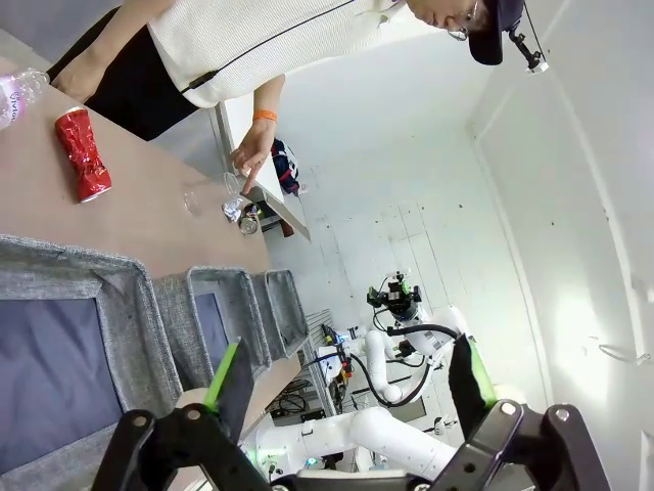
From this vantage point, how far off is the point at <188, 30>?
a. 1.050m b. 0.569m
b.
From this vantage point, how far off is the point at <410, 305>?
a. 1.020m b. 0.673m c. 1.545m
a.
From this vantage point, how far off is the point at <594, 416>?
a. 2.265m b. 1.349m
a.
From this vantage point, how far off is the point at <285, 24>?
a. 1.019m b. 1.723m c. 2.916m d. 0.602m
d.
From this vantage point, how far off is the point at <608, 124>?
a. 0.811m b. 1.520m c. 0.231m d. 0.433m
b.
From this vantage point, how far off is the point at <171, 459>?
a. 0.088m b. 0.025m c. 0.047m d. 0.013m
a.
